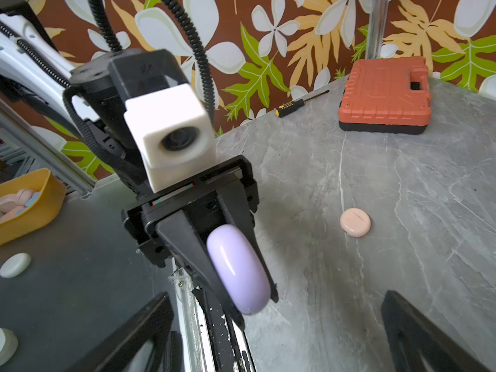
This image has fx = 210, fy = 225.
(1) In which direction and by how much should the end effector translate sideways to align with the lavender case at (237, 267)? Measure in inches. Format: JSON Positive means right.
Solution: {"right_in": -0.8}
(2) Checking: how far is the lavender case from my camera right now? Measure in inches. Format: JSON
Solution: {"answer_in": 4.4}
